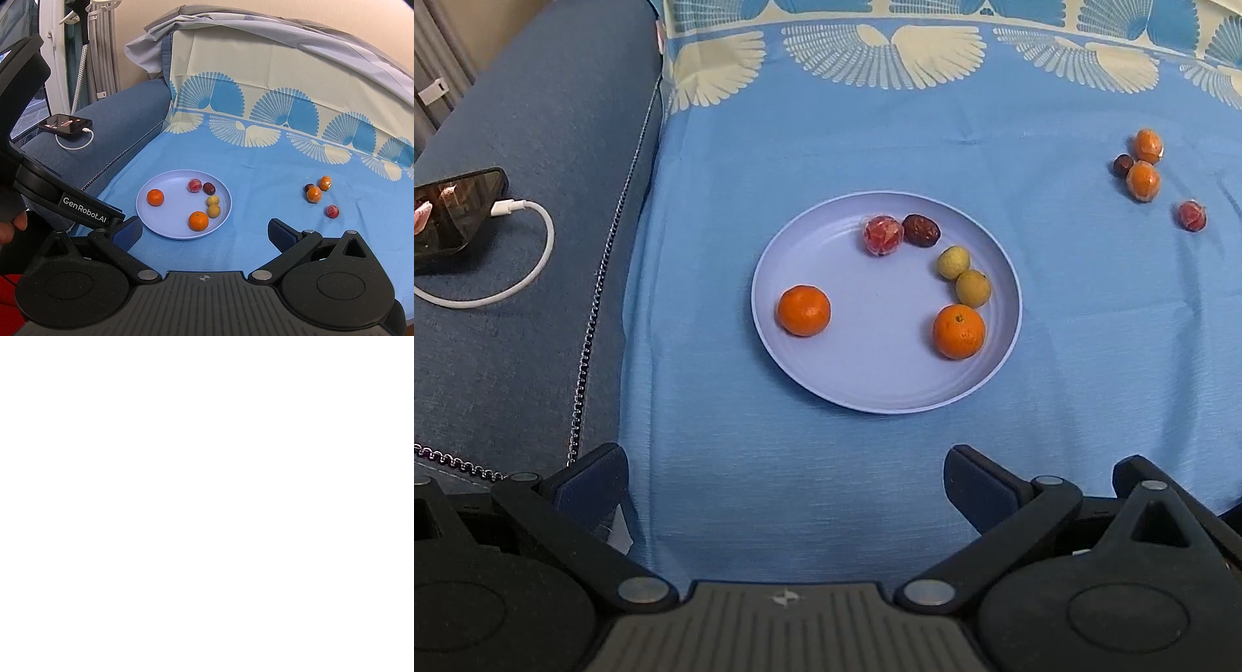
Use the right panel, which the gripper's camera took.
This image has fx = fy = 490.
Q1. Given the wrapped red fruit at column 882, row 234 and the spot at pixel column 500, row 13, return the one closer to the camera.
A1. The wrapped red fruit at column 882, row 234

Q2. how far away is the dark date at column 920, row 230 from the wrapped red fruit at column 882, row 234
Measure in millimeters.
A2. 35mm

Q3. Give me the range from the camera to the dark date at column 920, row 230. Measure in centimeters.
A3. 38.4cm

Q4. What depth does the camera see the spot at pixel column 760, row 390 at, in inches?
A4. 13.3in

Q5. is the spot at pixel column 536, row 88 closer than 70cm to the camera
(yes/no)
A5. Yes

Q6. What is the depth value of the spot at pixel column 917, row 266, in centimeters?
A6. 38.4cm

